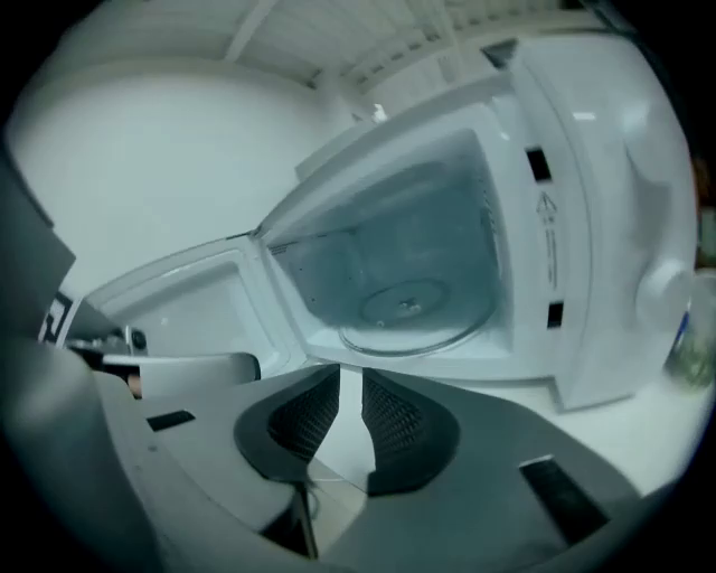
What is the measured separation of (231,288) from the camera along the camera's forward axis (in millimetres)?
216

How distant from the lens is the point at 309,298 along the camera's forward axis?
312 millimetres

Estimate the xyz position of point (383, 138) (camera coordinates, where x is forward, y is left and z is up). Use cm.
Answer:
(10.4, -2.0, 11.0)

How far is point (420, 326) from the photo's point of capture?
21.9 cm

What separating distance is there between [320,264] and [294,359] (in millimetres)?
194

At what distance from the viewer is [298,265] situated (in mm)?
299

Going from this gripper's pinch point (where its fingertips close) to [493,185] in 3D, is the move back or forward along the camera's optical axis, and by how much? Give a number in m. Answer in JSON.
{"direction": "back", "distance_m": 0.024}

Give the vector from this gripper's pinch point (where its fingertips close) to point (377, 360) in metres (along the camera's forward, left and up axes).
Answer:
(0.089, -0.032, -0.040)

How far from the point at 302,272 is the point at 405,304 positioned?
0.653 feet

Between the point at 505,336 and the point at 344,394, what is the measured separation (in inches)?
8.02

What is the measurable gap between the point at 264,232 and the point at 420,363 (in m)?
0.272

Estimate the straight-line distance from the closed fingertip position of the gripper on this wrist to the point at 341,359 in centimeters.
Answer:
14.5

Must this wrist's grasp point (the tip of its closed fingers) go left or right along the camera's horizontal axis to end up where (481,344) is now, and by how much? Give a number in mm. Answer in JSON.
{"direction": "right", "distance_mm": 128}

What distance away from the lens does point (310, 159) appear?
29.93 inches

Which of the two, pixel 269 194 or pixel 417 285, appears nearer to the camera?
pixel 417 285

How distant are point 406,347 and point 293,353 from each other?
0.189 meters

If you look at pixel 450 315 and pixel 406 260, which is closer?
pixel 450 315

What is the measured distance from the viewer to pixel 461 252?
315 millimetres

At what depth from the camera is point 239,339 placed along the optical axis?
0.216 m

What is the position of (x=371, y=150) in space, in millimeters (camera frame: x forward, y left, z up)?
(112, -12, 105)

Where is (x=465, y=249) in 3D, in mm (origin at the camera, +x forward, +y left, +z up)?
(308, -223, 73)

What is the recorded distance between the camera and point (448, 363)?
0.146m

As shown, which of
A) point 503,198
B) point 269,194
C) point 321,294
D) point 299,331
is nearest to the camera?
point 503,198

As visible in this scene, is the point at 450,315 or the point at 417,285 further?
the point at 417,285

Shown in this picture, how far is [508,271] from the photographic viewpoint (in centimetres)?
9.9

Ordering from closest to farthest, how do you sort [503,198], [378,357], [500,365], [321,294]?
[503,198] < [500,365] < [378,357] < [321,294]

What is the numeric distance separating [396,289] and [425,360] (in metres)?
0.238
